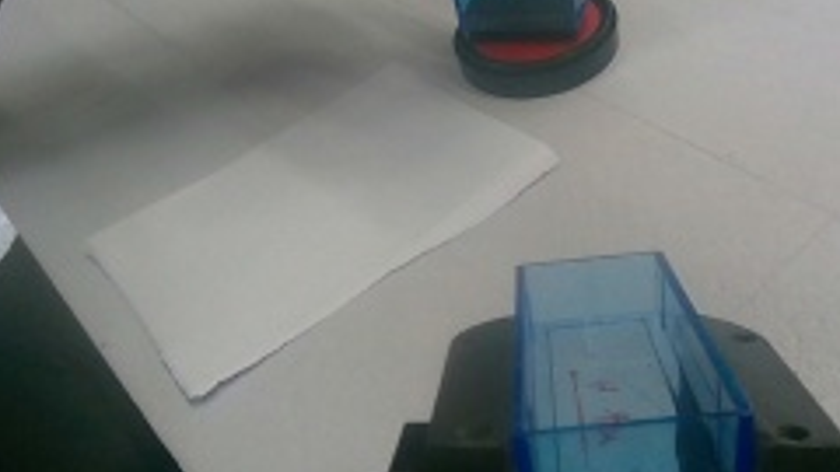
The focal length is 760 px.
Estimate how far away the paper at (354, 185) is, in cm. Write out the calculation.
Real span ≈ 14.5 cm
Opposite edges: (146, 318), (471, 112)
Span in pixels = √((471 - 146)² + (318 - 112)²) = 385 px
Distance from the camera = focal length · real span / span in pixels = 760 · 14.5 / 385 = 28.6 cm
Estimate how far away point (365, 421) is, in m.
0.226
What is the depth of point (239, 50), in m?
0.365
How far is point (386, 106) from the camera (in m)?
0.318
